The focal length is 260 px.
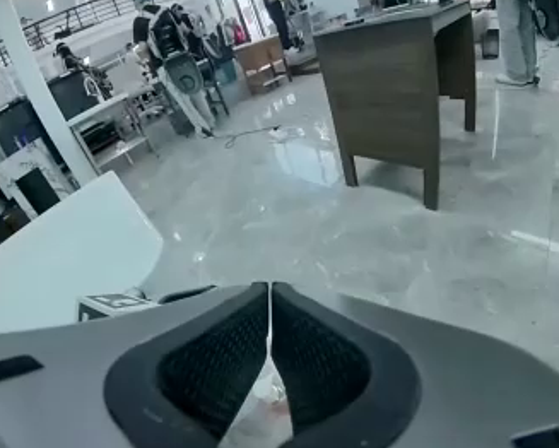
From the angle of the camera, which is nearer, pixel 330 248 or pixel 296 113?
pixel 330 248

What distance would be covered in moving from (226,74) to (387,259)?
3.893 metres

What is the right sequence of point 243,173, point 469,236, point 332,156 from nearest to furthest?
point 469,236
point 332,156
point 243,173

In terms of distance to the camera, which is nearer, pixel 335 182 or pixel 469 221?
pixel 469 221

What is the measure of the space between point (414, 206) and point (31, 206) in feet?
10.114

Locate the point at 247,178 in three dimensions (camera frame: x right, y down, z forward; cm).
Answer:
(-21.8, -29.9, 170.3)

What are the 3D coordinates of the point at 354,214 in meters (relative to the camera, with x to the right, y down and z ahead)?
(0.341, -0.036, 1.164)

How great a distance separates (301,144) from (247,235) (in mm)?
889

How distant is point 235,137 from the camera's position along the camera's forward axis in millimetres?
2374

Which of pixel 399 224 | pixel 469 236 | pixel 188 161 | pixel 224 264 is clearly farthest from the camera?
pixel 188 161

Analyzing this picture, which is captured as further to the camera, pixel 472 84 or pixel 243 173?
pixel 243 173

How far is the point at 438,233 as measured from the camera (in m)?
0.941

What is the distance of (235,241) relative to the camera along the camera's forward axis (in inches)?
50.52

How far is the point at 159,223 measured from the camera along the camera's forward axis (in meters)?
1.628

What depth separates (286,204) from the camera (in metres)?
1.373

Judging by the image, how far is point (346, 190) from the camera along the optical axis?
130.0 cm

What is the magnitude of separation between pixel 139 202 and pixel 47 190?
1.094 metres

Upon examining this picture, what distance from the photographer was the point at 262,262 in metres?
1.136

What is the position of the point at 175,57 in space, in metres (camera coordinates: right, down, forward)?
(-0.992, -1.515, 1.957)

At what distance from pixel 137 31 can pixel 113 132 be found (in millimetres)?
1377

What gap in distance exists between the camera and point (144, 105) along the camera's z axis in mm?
3079

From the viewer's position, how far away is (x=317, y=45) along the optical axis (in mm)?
839

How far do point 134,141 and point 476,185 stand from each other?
10.485 ft
